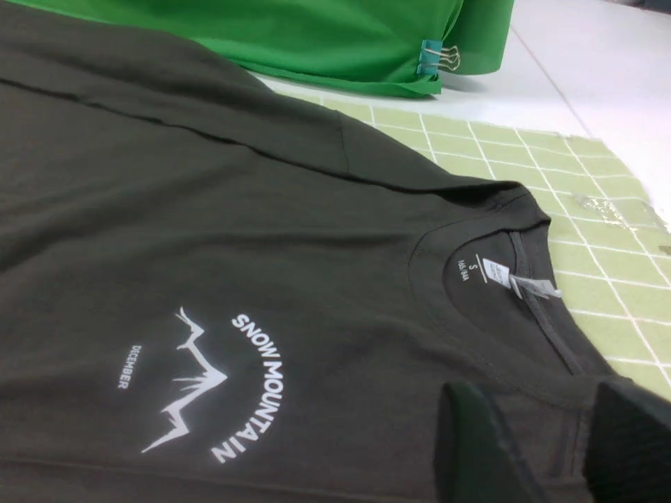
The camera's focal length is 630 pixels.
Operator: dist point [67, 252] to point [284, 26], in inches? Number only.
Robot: 14.5
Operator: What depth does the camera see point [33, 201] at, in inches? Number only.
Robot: 14.9
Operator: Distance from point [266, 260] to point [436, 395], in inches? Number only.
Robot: 5.1
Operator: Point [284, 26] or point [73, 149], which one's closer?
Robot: point [73, 149]
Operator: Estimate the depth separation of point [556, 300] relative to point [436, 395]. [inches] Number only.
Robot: 3.5
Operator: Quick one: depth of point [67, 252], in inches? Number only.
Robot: 13.8
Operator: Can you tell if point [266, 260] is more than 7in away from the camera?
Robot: Yes.
